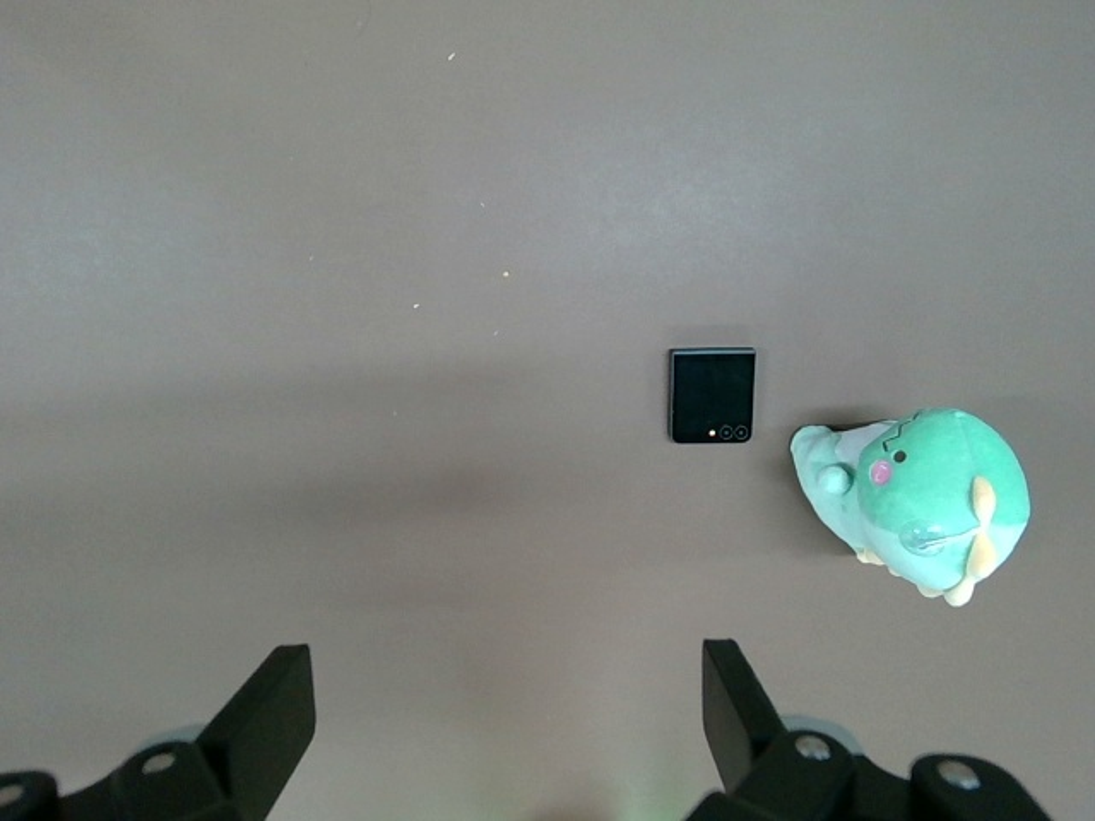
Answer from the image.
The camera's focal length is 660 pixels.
required jaw opening for the black phone = 73 millimeters
viewer distance to the black phone = 575 millimeters
